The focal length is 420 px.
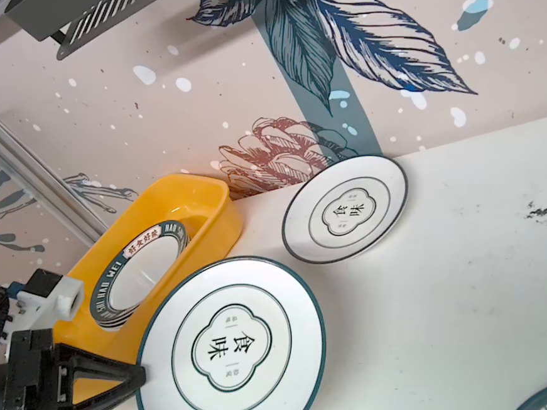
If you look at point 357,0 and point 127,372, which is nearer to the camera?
point 127,372

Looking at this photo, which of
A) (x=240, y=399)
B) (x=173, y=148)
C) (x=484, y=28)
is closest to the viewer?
(x=240, y=399)

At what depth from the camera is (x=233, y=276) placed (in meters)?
0.452

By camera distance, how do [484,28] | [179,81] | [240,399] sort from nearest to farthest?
[240,399] < [484,28] < [179,81]

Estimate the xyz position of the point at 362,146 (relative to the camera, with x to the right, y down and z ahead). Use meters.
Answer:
(0.132, -0.081, 0.615)

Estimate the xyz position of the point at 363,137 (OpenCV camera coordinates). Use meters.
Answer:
(0.132, -0.092, 0.604)

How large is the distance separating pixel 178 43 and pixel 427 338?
47.4cm

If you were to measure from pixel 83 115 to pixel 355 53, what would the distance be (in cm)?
47.3

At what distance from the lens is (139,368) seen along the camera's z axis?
0.400m

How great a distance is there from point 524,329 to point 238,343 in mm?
254

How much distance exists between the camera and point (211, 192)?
690mm

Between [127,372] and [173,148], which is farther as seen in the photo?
[173,148]

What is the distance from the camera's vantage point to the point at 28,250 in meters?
0.832

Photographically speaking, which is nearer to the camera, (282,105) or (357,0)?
(357,0)

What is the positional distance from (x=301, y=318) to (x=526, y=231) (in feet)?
0.775

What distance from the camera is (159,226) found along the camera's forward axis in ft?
2.418

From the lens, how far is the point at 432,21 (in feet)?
1.562

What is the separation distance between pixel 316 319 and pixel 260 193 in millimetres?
374

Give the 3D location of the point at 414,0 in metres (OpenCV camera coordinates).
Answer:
(0.161, -0.219, 0.466)

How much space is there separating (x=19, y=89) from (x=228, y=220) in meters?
0.427

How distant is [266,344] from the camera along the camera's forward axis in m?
0.401

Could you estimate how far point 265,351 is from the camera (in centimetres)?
39.4

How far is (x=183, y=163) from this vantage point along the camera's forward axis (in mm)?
742
